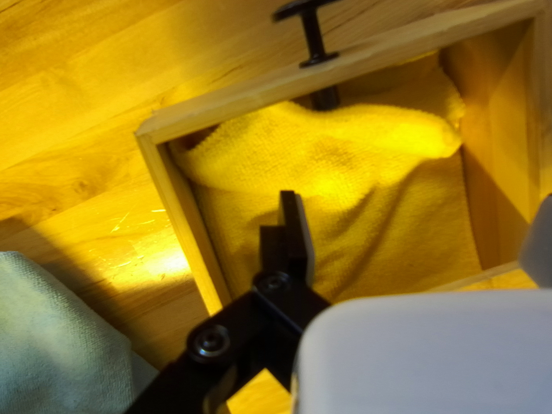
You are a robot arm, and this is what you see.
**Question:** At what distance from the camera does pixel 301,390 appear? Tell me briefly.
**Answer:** The depth of pixel 301,390 is 6.8 cm.

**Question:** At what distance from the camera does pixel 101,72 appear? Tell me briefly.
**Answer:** The depth of pixel 101,72 is 27.1 cm.

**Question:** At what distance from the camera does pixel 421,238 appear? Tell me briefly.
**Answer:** The depth of pixel 421,238 is 26.1 cm.

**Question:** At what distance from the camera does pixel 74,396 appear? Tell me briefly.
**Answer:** The depth of pixel 74,396 is 31.6 cm.

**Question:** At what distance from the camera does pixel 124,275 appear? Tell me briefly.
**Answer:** The depth of pixel 124,275 is 32.8 cm.

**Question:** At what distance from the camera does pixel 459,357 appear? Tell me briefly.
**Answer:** The depth of pixel 459,357 is 6.8 cm.

